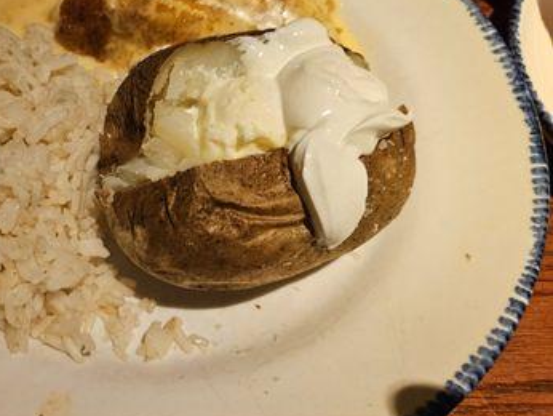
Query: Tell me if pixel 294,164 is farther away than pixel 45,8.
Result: no
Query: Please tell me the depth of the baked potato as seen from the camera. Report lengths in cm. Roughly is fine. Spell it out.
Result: thirty-five centimetres
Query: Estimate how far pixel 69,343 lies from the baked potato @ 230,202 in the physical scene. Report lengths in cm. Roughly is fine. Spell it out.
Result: eight centimetres
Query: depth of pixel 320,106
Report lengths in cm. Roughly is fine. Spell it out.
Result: thirty-five centimetres
